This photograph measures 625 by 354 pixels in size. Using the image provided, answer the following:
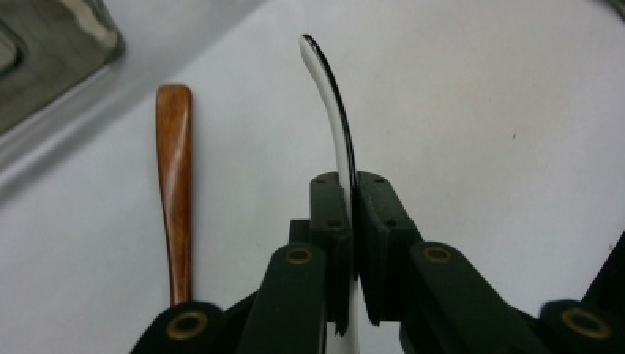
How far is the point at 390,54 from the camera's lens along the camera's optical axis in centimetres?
19.3

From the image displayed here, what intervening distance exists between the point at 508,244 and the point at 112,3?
24.0cm

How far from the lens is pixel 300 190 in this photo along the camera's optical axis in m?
0.170

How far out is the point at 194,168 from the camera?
0.162 meters

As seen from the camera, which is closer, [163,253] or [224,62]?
[163,253]

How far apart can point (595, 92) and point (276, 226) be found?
22.1cm

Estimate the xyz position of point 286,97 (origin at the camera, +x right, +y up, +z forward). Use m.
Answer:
(-0.013, 0.041, 0.177)

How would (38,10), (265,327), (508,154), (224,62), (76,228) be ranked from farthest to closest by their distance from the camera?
1. (508,154)
2. (224,62)
3. (76,228)
4. (38,10)
5. (265,327)

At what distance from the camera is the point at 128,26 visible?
0.552 feet

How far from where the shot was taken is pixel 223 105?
170 mm

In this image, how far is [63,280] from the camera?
144mm

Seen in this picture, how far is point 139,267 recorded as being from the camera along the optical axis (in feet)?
0.493

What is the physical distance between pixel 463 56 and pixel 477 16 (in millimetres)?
31

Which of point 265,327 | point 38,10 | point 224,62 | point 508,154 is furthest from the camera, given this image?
point 508,154

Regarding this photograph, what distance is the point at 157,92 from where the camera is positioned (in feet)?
0.541

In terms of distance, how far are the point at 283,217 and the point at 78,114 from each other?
0.343 ft

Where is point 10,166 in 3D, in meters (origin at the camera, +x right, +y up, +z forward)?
(-0.129, 0.004, 0.148)

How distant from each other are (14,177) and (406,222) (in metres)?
0.164

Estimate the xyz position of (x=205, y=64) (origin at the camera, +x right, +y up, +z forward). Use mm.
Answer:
(-53, 57, 172)

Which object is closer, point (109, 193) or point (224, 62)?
point (109, 193)

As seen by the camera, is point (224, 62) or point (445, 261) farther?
point (224, 62)

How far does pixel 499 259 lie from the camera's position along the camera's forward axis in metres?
0.183

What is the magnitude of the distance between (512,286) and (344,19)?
17.3 centimetres
